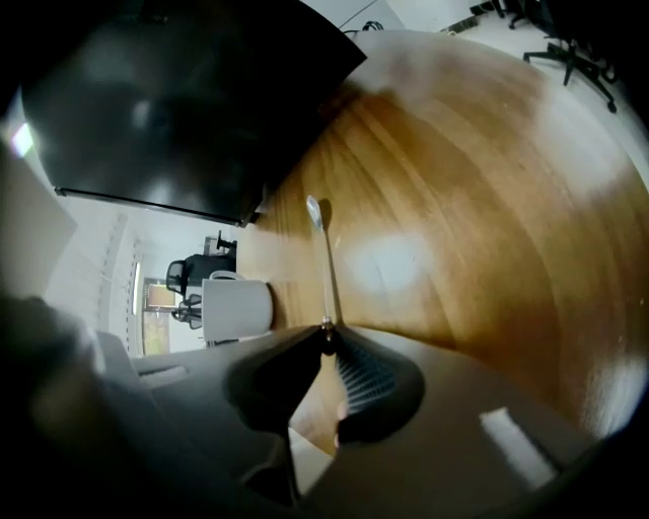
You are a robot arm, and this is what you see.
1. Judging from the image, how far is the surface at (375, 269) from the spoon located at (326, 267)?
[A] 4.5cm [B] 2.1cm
[A] 4.5cm
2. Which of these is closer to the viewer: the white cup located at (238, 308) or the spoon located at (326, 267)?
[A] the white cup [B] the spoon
[B] the spoon
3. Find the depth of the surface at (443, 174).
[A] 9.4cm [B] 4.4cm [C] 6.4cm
[C] 6.4cm
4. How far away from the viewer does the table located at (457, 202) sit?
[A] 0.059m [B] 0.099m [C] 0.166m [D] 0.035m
[A] 0.059m
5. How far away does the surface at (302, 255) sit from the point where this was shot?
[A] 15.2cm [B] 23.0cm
[A] 15.2cm
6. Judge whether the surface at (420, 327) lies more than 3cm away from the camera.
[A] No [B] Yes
[B] Yes
